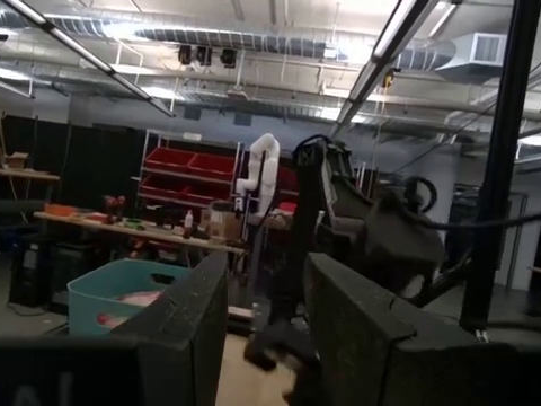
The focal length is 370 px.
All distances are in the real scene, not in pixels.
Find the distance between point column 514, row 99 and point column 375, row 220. 23.9 inches.
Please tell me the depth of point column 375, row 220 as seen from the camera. 12.1 inches.
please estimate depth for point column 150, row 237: 108.6 inches.
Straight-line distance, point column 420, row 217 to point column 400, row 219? 0.7 inches.
